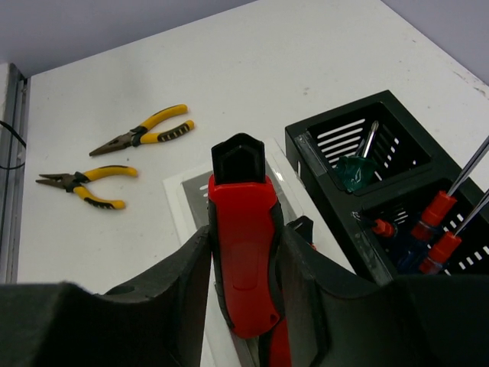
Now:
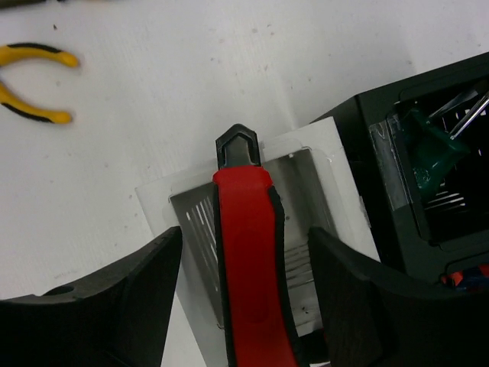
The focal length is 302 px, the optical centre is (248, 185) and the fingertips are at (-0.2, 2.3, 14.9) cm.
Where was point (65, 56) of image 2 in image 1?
[130, 170]
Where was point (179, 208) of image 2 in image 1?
[186, 189]
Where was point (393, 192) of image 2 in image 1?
[315, 167]
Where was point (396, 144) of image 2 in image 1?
[311, 143]
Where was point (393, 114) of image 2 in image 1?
[306, 131]
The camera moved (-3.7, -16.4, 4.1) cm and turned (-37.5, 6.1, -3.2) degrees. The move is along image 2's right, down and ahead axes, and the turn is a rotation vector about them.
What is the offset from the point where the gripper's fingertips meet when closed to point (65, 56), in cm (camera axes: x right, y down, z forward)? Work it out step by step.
Same point in image 1: (130, 170)
Lens distortion: small
Without the rotation = (130, 170) rotated by (37.5, -6.1, 3.2) degrees = (51, -93)
Disparity in y = -93 - 56 = -149 px
Pixels from centre = -93 - 185 = -278 px
Depth = (focal length * move down - pixels from centre * move ahead) / disparity = (302 * (-16.4) - (-278) * 4.1) / (-149) = (-4952.8 - (-1139.8)) / (-149) = -3813 / (-149) = 25.6 cm
Right of the camera ~ -15.8 cm
Down from the camera ~ -11.1 cm
From the fingertips = (right, down, depth) - fingertips = (-15.8, -11.1, 25.6) - (-0.2, 2.3, 14.9) = (-15.6, -13.4, 10.7) cm
Is that point where the fingertips would close? no
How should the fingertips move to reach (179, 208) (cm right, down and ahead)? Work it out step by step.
Same point in image 1: (186, 189)
Lens distortion: small
Without the rotation = (186, 189) rotated by (37.5, -6.1, 3.2) degrees = (136, -51)
Disparity in y = -51 - 208 = -259 px
Pixels from centre = -51 - 185 = -236 px
Depth = (focal length * move down - pixels from centre * move ahead) / disparity = (302 * (-16.4) - (-236) * 4.1) / (-259) = (-4952.8 - (-967.6)) / (-259) = -3985.2 / (-259) = 15.4 cm
Right of the camera = (x - centre x) * depth / focal length = (179 - 248) * 15.4 / 302 = -3.5 cm
Down from the camera = (y - centre y) * depth / focal length = (208 - 185) * 15.4 / 302 = 1.2 cm
From the fingertips = (right, down, depth) - fingertips = (-3.5, 1.2, 15.4) - (-0.2, 2.3, 14.9) = (-3.3, -1.1, 0.5) cm
Is that point where the fingertips would close? maybe
